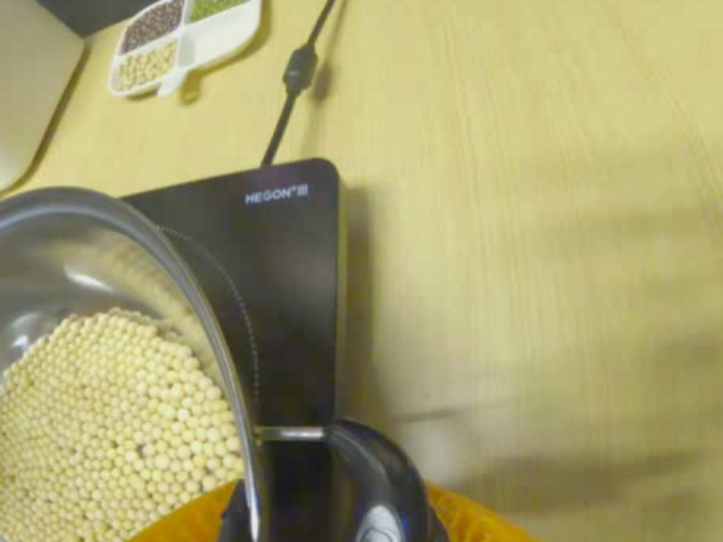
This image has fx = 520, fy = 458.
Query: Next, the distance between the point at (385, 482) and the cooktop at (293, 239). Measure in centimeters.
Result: 14.2 cm
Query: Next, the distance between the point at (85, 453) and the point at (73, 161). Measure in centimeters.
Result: 32.0 cm
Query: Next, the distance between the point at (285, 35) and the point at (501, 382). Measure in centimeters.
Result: 35.1 cm
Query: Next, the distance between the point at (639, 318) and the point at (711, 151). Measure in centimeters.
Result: 13.0 cm
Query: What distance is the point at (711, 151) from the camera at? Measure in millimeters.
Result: 248 mm
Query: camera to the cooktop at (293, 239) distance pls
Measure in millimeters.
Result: 232 mm
